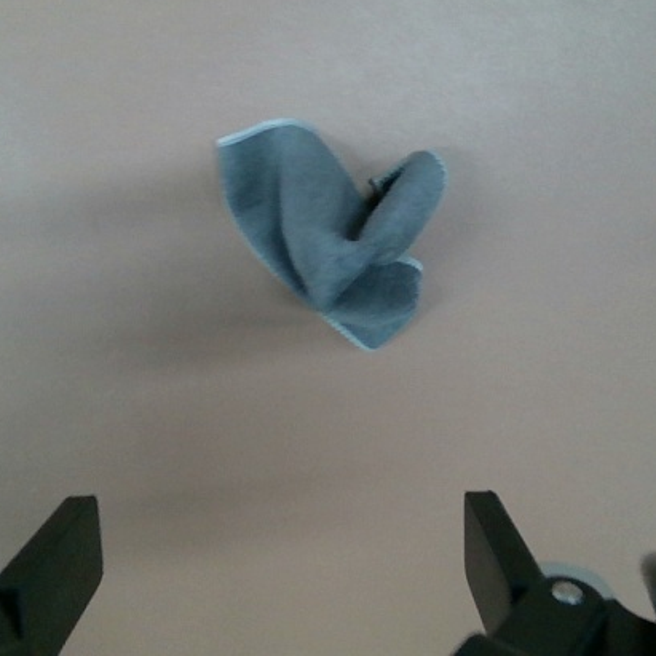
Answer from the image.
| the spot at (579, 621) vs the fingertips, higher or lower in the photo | Lower |
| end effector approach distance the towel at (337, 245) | 197 millimetres |
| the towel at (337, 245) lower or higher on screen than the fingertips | Higher |
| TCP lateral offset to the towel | 20 millimetres right |
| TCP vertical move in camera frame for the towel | Up |
